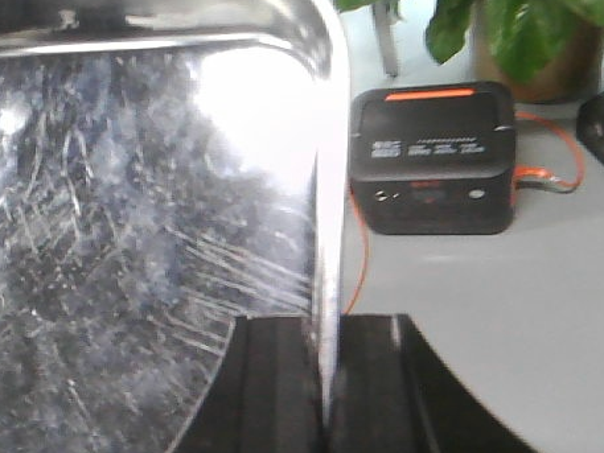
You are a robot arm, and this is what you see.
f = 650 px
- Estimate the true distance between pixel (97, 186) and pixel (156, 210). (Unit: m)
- 0.024 m
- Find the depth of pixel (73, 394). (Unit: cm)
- 21.6 cm
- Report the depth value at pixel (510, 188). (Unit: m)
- 1.196 m
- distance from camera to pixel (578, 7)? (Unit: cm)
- 90.2 cm
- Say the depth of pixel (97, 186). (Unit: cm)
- 22.8 cm
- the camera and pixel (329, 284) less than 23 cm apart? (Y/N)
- Y
